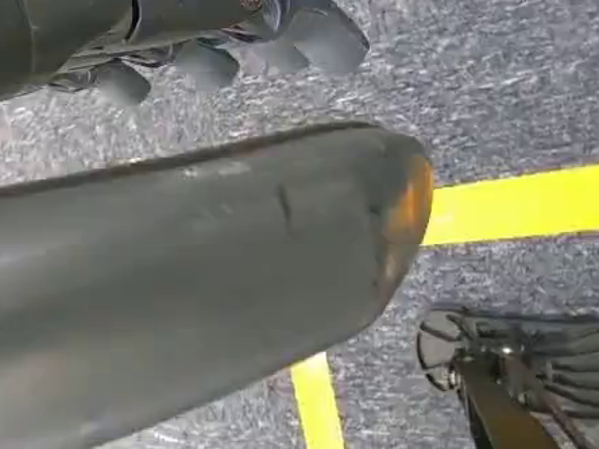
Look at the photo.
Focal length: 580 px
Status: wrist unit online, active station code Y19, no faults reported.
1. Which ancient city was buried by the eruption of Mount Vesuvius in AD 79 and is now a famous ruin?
Pompeii was buried by that eruption.
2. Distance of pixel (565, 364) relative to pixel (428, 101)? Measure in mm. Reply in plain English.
roughly 285 mm
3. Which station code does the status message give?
Station code Y19
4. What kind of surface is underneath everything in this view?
It is a speckled grey carpeted floor with yellow strips on it.
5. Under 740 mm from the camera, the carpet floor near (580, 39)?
Yep
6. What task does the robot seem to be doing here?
No clear task is visible, as the robot's parts are just held above the floor and no object is being grasped.
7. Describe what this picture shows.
Dark robot parts, including a large rounded grey piece with an orange tint at its tip, are seen above a speckled grey carpet marked with yellow strips.
